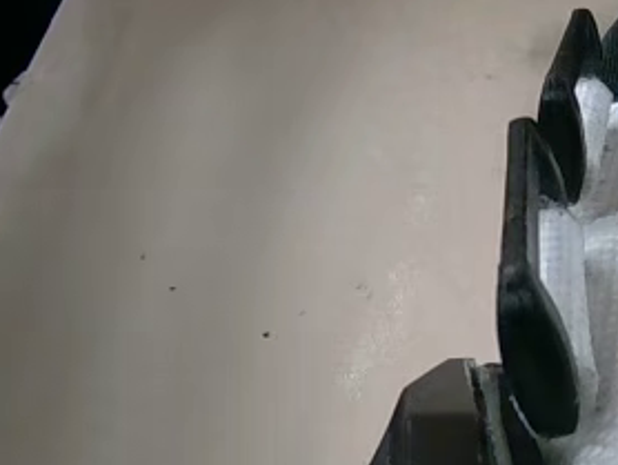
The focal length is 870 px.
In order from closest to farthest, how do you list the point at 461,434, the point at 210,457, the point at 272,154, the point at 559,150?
1. the point at 461,434
2. the point at 559,150
3. the point at 210,457
4. the point at 272,154

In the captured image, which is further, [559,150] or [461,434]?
[559,150]

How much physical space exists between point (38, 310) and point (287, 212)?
0.06 m

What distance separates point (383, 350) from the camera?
157mm

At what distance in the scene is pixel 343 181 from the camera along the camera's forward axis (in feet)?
0.62

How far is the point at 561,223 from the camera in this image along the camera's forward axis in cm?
8.0

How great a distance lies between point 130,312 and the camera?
0.593ft

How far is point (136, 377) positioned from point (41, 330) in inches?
1.09

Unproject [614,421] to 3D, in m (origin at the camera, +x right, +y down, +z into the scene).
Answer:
(0.023, 0.014, 0.062)

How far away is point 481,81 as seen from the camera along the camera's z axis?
0.20 metres

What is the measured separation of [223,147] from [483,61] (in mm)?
63

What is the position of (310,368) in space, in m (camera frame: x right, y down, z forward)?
(0.000, 0.025, 0.159)

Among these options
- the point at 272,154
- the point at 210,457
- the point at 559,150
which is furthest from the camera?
the point at 272,154

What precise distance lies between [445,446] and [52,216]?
0.523 feet

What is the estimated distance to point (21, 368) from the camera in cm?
17.9

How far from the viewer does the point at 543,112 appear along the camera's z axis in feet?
0.31

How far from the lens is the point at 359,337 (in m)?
0.16

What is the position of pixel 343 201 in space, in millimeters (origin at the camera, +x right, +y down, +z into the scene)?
(7, -6, 185)

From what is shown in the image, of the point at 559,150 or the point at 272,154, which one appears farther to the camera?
the point at 272,154

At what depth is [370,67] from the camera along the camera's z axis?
212mm

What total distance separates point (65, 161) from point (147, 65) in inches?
1.40

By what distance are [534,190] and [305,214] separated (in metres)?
0.11
